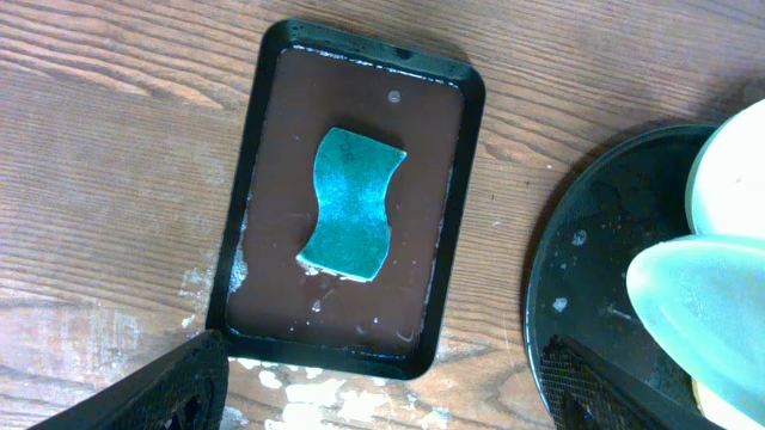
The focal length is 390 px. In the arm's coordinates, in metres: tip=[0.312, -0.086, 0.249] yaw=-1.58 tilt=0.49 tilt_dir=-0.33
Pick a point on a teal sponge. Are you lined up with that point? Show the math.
Teal sponge: pixel (348, 204)
Spot straight below the gripper: (336, 256)
Error right in the picture ≈ 0.010 m
Error up in the picture ≈ 0.045 m
Picture right, in the arm's axes = (cos(yaw), sin(yaw)) = (cos(-1.58), sin(-1.58)) = (-0.009, -1.000)
Picture up, in the arm's axes = (-sin(yaw), cos(yaw)) = (1.000, -0.009)
Move = error right × picture right + error up × picture up = 0.010 × (-0.009, -1.000) + 0.045 × (1.000, -0.009) = (0.045, -0.010) m
Goal = tip + move = (0.312, -0.086) + (0.045, -0.010) = (0.357, -0.096) m
Length of the move = √(0.045² + (-0.010)²) = 0.046 m
Lined up (within 0.02 m)? 0.046 ≥ 0.02, so no
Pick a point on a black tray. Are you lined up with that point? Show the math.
Black tray: pixel (599, 287)
Spot straight below the gripper: (336, 256)
Error right in the picture ≈ 0.259 m
Error up in the picture ≈ -0.032 m
Picture right, in the arm's axes = (cos(yaw), sin(yaw)) = (cos(-1.58), sin(-1.58)) = (-0.009, -1.000)
Picture up, in the arm's axes = (-sin(yaw), cos(yaw)) = (1.000, -0.009)
Move = error right × picture right + error up × picture up = 0.259 × (-0.009, -1.000) + (-0.032) × (1.000, -0.009) = (-0.034, -0.259) m
Goal = tip + move = (0.312, -0.086) + (-0.034, -0.259) = (0.278, -0.345) m
Length of the move = √((-0.034)² + (-0.259)²) = 0.261 m
Lined up (within 0.02 m)? 0.261 ≥ 0.02, so no
